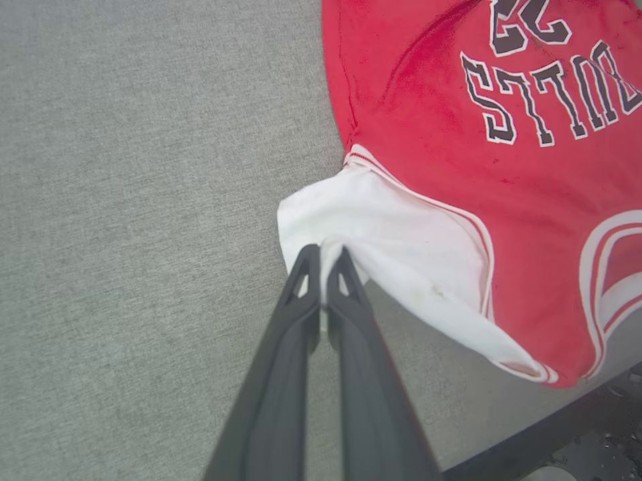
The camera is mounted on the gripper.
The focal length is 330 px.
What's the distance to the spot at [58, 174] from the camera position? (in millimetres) Roughly 185 mm
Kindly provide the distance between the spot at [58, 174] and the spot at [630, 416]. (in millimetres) Roughly 632 mm
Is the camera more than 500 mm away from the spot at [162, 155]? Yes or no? No
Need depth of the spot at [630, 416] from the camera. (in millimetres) Roughly 382 mm
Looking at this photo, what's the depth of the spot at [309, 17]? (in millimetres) Roughly 228 mm
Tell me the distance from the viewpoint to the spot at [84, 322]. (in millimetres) Roughly 170 mm
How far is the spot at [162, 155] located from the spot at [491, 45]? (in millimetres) Roughly 240 mm
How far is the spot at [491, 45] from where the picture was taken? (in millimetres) Roughly 227 mm
